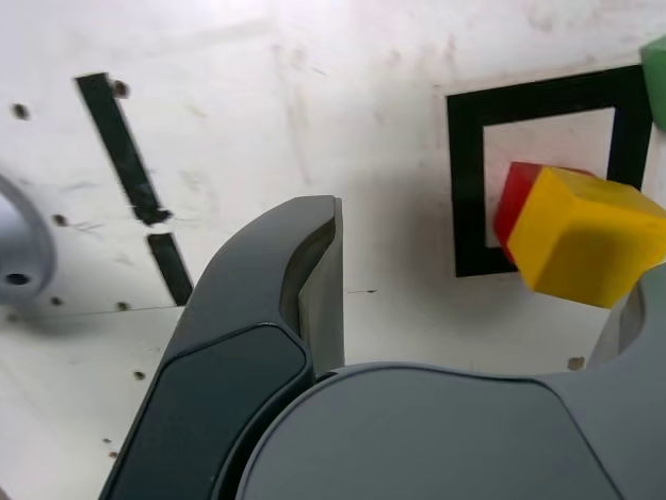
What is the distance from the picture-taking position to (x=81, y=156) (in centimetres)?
23.8

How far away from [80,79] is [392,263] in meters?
0.200

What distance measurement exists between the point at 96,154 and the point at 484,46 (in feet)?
0.704

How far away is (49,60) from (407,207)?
0.205m

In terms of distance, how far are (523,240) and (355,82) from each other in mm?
109

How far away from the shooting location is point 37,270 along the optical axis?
0.872 feet

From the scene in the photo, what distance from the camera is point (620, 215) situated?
14.4 centimetres

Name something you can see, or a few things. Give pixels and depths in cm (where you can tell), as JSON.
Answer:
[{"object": "tape strips", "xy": [117, 145], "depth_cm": 23.3}, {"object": "red cube", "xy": [515, 199], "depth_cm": 20.7}, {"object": "green cube", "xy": [659, 73]}, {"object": "yellow cube", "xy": [586, 237], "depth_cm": 14.9}, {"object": "worktop", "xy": [308, 105], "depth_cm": 21.3}]

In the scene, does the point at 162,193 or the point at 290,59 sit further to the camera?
the point at 162,193

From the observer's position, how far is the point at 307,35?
0.197 m

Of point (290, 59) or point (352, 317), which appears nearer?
point (290, 59)

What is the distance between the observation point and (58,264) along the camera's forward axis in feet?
0.913

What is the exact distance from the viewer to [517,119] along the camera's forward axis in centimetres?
20.6

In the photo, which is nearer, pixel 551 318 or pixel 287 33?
pixel 287 33

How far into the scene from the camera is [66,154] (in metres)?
0.239

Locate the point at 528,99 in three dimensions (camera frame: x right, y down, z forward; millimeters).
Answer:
(94, -72, 201)

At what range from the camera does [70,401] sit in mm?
348

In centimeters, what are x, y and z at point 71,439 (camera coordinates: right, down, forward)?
(-24.0, 17.5, 37.4)
